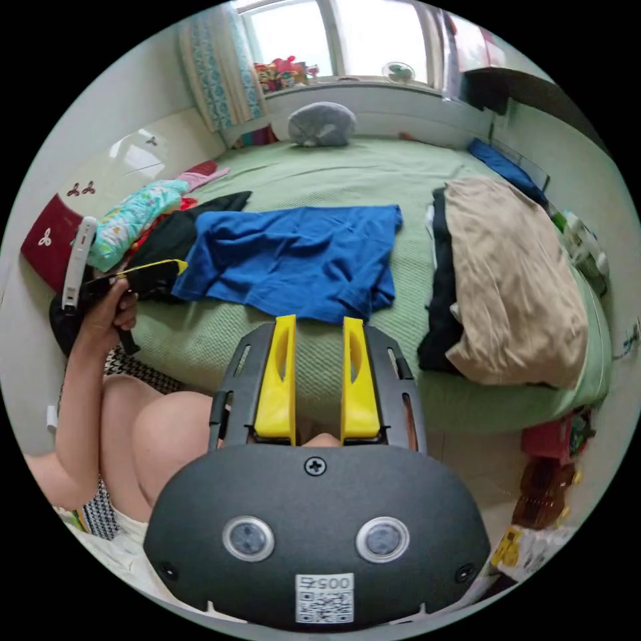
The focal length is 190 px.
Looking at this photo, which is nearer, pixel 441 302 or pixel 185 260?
pixel 441 302

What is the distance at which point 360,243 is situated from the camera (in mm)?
320

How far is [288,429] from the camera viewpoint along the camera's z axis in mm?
60

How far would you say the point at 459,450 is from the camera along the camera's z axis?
0.478 metres

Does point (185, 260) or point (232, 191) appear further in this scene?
point (232, 191)

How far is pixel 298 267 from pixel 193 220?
14.79 inches

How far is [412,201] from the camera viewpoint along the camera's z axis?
37.2 cm

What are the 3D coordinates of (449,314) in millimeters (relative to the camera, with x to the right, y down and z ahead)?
(155, -11, 190)

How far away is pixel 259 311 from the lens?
29.2cm

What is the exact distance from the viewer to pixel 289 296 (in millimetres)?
290

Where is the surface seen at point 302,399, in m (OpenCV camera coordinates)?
(-0.022, 0.104, 0.246)

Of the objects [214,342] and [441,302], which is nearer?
[441,302]

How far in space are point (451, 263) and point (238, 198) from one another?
0.546m

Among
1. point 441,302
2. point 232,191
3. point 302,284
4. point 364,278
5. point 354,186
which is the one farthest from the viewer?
point 232,191

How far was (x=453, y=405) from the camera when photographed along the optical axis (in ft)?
0.649

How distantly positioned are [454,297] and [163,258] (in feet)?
1.889

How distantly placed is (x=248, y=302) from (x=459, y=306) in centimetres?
29.6

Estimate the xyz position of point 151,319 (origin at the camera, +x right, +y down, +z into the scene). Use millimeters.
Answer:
(-410, -12, 349)

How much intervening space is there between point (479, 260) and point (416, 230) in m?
0.193

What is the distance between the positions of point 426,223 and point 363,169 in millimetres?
387

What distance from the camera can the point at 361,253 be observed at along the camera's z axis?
1.008 ft

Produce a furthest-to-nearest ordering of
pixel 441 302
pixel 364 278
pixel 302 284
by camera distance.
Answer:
pixel 302 284
pixel 364 278
pixel 441 302

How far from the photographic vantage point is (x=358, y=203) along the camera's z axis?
0.394m
